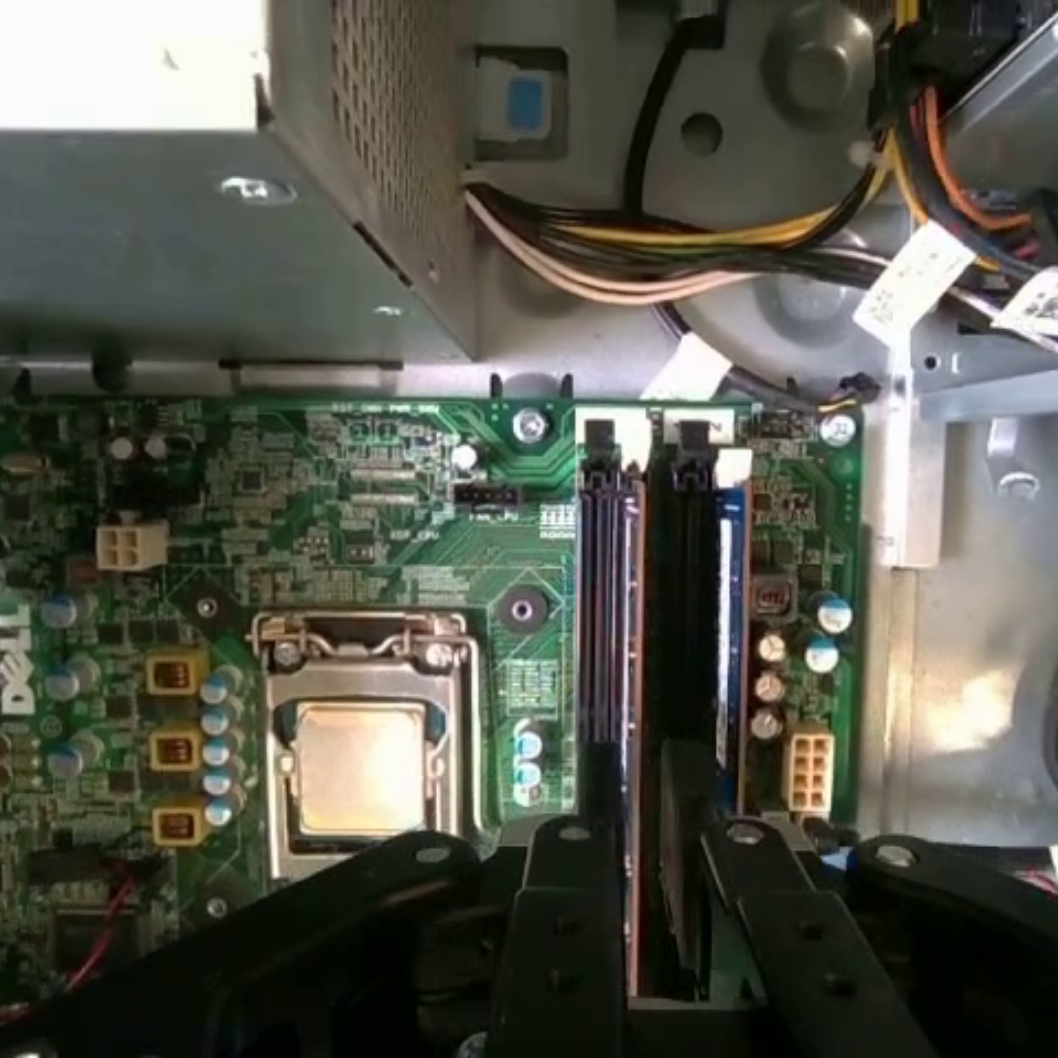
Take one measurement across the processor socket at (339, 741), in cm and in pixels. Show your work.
True span ≈ 4.6 cm
Endpoints: (267, 747), (462, 731)
Span in the image = √((462 − 267)² + (747 − 731)²) = 196 px
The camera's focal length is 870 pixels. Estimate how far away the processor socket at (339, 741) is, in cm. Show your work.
Depth = focal length × true span ÷ span in the image = 870 × 4.6 ÷ 196 = 20.4 cm
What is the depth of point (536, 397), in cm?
21.2
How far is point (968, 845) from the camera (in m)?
0.219
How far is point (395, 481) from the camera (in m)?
0.205
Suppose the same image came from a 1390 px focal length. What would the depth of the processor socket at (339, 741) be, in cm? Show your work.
Depth = focal length × true span ÷ span in the image = 1390 × 4.6 ÷ 196 = 32.6 cm
